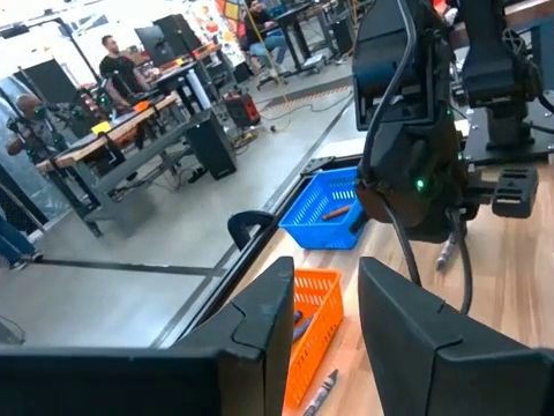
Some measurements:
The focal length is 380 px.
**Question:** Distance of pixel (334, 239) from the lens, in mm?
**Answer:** ~535 mm

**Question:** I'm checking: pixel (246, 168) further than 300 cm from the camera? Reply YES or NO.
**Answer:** YES

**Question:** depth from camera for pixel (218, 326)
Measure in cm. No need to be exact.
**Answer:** ~7 cm

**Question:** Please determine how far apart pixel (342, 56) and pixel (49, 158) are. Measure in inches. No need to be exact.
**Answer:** ~162 in

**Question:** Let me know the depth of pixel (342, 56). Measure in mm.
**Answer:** ~5535 mm

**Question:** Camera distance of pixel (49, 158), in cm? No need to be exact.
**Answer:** ~339 cm

